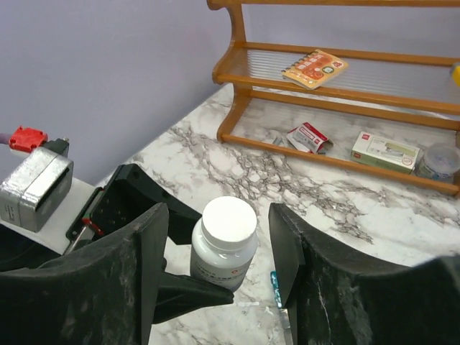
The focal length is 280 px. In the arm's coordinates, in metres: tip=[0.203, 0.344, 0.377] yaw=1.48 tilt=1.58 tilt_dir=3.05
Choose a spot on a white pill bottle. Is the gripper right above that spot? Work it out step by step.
White pill bottle: pixel (224, 235)
Where the gripper would land: (236, 254)
Error right in the image ≈ -0.006 m
Error up in the image ≈ 0.008 m
Image right, in the arm's axes = (cos(yaw), sin(yaw)) = (cos(1.48), sin(1.48)) = (0.091, 0.996)
Image up, in the arm's axes = (-sin(yaw), cos(yaw)) = (-0.996, 0.091)
Move = error right × image right + error up × image up = -0.006 × (0.091, 0.996) + 0.008 × (-0.996, 0.091) = (-0.009, -0.005) m
Target = tip + move = (0.203, 0.344) + (-0.009, -0.005) = (0.194, 0.339) m
Length of the move = √((-0.009)² + (-0.005)²) = 0.010 m
Lined up (within 0.02 m)? 0.010 < 0.02, so yes
